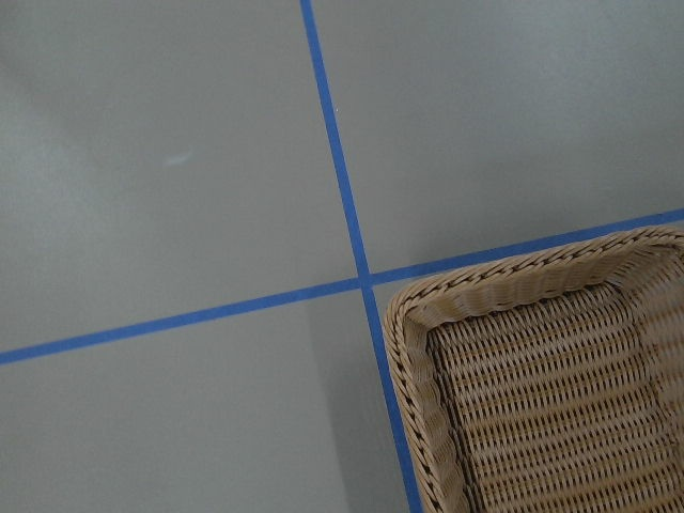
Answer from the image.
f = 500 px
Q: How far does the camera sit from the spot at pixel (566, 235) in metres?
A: About 0.448 metres
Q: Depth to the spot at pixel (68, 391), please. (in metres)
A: About 0.432 metres
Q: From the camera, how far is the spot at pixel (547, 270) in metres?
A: About 0.374 metres
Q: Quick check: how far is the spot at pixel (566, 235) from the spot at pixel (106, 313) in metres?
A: About 0.421 metres
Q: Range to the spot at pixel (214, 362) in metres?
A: About 0.433 metres
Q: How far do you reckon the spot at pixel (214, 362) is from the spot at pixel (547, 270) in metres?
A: About 0.285 metres
